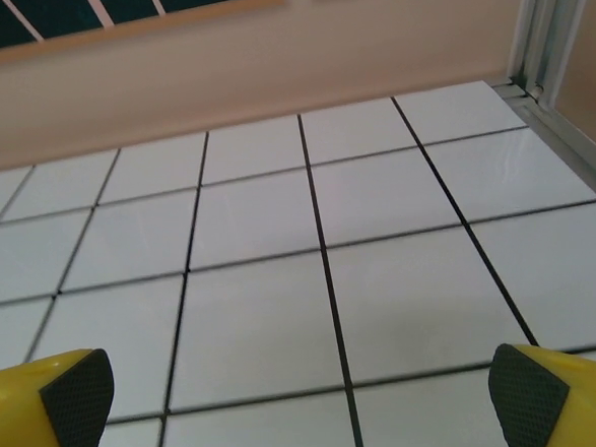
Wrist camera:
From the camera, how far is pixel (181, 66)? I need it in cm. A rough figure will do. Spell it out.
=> forty-two centimetres
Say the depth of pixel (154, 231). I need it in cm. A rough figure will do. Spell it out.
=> thirty-three centimetres
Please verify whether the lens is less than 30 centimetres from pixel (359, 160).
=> no
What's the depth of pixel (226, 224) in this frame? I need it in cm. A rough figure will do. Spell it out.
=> thirty-two centimetres
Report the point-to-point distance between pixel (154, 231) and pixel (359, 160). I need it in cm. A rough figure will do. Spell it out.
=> eighteen centimetres
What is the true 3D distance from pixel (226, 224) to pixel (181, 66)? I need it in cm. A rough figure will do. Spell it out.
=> twenty-one centimetres
